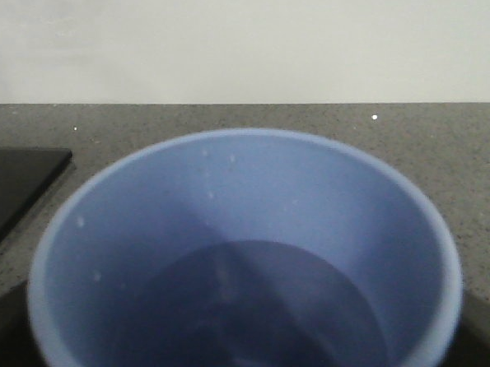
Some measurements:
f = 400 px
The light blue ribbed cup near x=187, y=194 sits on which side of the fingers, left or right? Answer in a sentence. In the photo, the light blue ribbed cup near x=187, y=194 is found to the left of the gripper.
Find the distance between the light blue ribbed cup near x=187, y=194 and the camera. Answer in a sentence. The z-distance from the camera to the light blue ribbed cup near x=187, y=194 is 0.113 meters.
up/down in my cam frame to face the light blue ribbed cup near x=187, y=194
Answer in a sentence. Pointing the TCP at the light blue ribbed cup near x=187, y=194 means moving it in the image up.
